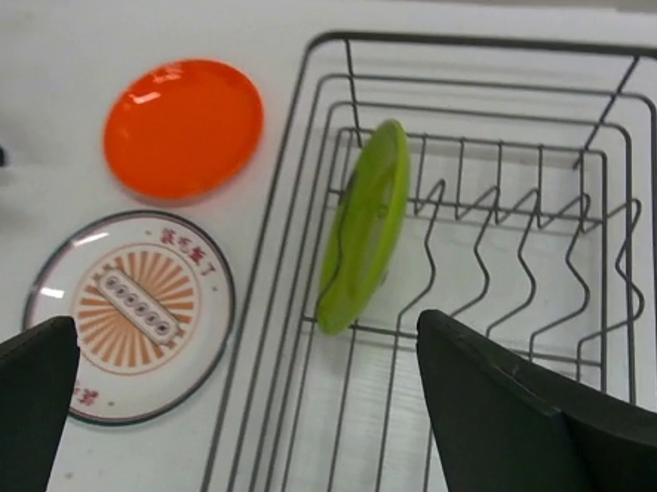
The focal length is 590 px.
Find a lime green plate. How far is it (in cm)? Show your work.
Location: (364, 234)
Edges: (335, 332), (398, 122)
Apparent size = √((398 − 335)² + (332 − 122)²) = 219 px
Real size ≈ 13.8 cm
Distance from the camera = focal length × real size / apparent size = 590 × 13.8 / 219 = 37.2 cm
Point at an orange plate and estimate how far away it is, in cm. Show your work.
Location: (183, 128)
Edges: (104, 128), (260, 128)
Apparent size = 260 − 104 = 156 px
Real size ≈ 14.8 cm
Distance from the camera = focal length × real size / apparent size = 590 × 14.8 / 156 = 56.0 cm
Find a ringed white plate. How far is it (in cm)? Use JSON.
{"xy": [143, 283], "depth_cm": 48.7}
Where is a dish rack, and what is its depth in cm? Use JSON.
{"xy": [552, 230], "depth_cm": 45.4}
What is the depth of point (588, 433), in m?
0.071
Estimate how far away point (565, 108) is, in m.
0.496
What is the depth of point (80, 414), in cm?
44.2
